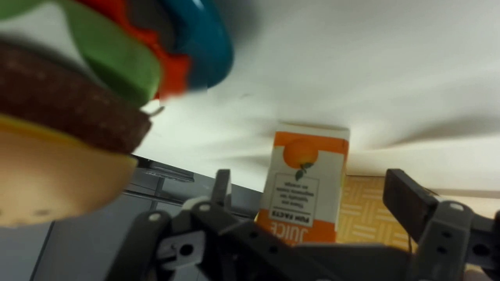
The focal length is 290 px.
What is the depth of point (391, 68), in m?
0.088
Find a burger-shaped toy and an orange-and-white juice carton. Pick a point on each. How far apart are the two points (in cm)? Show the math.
Burger-shaped toy: at (74, 89), depth ≈ 5.8 cm
Orange-and-white juice carton: at (300, 183), depth ≈ 14.4 cm
Gap in the image plane ≈ 6.8 cm
Depth gap = 14.4 - 5.8 = 8.6 cm
Straight-line distance = sqrt(gap in the image plane^2 + depth gap^2) = sqrt(6.8^2 + 8.6^2) = 11.0 cm
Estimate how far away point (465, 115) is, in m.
0.107
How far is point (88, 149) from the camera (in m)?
0.061
